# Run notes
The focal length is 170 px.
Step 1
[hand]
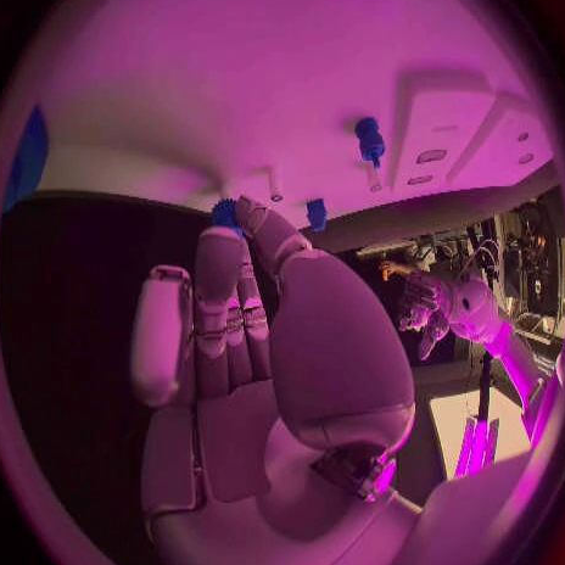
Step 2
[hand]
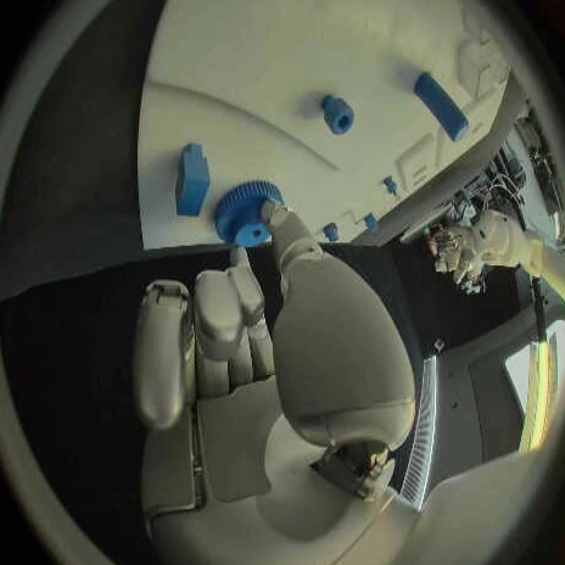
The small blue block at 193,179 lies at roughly 6.2 centimetres from the camera.
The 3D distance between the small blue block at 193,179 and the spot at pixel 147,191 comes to 4.6 centimetres.
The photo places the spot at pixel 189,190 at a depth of 6.5 centimetres.
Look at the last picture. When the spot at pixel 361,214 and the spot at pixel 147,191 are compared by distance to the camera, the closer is the spot at pixel 147,191.
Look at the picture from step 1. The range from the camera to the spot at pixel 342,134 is 7.5 centimetres.
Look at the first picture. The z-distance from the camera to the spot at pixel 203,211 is 13.6 centimetres.
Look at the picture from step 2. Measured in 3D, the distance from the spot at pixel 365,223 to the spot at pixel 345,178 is 15.0 centimetres.
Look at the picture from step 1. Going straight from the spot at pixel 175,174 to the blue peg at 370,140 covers 11.4 centimetres.
